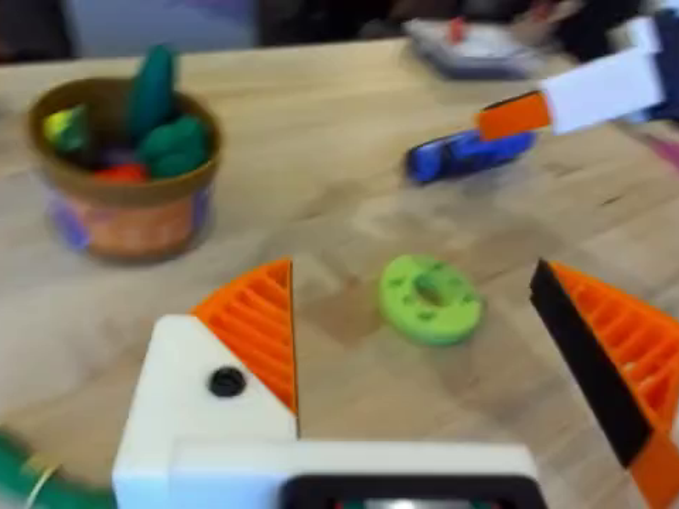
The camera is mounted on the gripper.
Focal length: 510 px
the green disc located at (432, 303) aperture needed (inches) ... 3.5
